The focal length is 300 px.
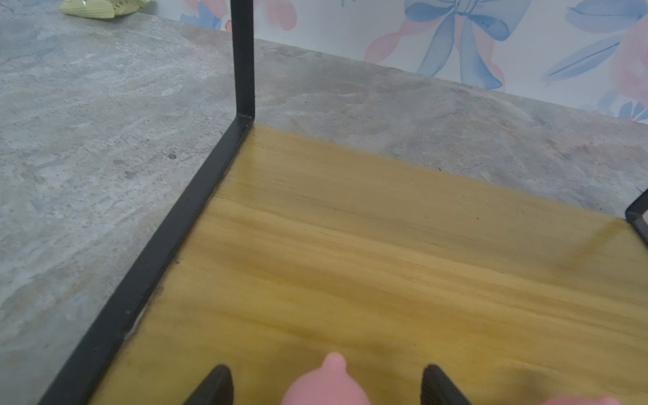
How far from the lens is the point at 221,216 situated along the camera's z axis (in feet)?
0.496

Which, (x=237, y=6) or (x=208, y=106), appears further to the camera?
(x=208, y=106)

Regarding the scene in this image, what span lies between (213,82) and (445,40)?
28.4 cm

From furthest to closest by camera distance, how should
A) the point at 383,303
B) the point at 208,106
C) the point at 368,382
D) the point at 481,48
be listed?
1. the point at 481,48
2. the point at 208,106
3. the point at 383,303
4. the point at 368,382

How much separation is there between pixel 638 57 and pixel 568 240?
0.362 meters

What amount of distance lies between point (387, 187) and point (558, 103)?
1.248 feet

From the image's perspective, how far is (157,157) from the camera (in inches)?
7.48

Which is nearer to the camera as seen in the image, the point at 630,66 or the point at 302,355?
the point at 302,355

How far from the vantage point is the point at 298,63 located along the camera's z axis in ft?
1.078

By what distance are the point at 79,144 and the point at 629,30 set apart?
1.847ft

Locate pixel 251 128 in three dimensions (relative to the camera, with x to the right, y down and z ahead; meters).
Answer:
(-0.049, -0.047, 0.208)

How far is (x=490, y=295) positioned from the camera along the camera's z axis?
146 mm

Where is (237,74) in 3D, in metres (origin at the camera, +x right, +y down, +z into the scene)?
(-0.054, -0.074, 0.191)

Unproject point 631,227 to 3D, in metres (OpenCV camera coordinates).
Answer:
(0.214, 0.016, 0.207)

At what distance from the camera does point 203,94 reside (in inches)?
9.93

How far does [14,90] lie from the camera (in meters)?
0.213

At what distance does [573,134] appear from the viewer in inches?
12.94

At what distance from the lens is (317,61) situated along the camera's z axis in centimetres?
34.0

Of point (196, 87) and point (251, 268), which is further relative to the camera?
point (196, 87)

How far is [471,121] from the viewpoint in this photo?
0.306 metres

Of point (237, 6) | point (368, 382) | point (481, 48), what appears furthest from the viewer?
point (481, 48)

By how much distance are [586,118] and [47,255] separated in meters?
0.513

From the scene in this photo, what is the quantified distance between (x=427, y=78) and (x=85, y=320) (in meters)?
0.377
